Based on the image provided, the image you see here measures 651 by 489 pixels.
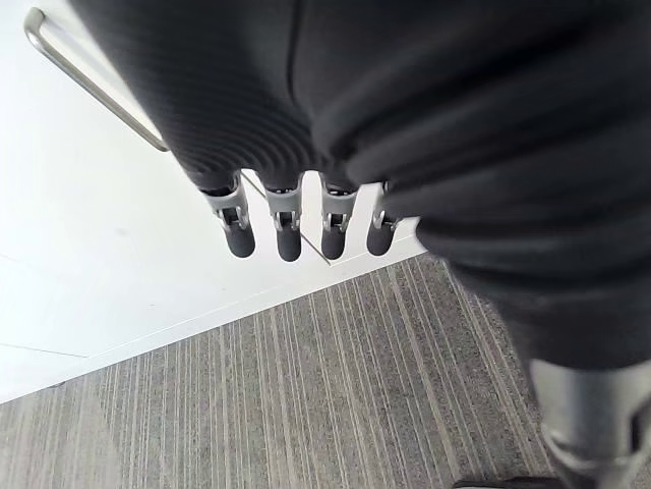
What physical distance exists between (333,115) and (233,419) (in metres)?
0.722

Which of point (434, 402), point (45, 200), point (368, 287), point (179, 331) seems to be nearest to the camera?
point (45, 200)

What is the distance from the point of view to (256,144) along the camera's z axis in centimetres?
8.1

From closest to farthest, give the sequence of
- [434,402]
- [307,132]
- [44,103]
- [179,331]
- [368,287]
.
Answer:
1. [307,132]
2. [44,103]
3. [434,402]
4. [368,287]
5. [179,331]

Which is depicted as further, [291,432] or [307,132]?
[291,432]

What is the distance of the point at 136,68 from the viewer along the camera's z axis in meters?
0.060

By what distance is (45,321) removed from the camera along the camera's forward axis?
26.79 inches

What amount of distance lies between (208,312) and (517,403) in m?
0.645

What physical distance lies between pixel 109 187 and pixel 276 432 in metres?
0.508

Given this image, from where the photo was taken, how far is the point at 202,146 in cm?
8.3

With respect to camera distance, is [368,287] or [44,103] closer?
[44,103]

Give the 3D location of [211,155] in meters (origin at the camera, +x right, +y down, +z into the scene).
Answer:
(-0.036, -0.028, 0.088)

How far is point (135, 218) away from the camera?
0.463m

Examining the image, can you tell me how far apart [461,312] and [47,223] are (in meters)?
0.664

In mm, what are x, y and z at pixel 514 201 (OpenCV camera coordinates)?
(35, -10, 60)

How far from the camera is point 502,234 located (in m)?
0.066

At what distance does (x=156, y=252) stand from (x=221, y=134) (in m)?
0.536

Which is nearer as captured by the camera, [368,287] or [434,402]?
[434,402]

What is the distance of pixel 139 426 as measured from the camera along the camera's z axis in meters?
0.727

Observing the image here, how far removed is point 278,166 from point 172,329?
80.4cm

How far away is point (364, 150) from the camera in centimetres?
6.7

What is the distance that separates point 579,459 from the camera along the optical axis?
11.7cm

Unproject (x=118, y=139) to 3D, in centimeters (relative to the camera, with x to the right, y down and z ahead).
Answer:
(-24.1, -12.7, 34.2)
